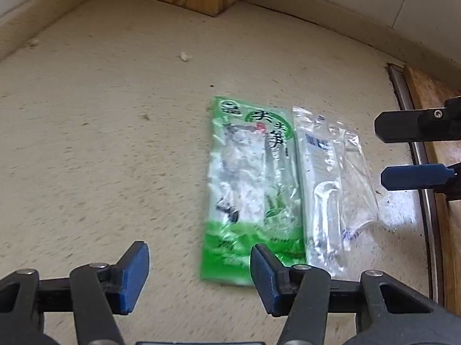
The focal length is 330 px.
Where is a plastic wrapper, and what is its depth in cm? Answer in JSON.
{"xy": [255, 196], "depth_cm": 22.4}
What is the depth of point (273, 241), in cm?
20.3
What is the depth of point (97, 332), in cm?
6.4
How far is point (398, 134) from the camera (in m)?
0.16
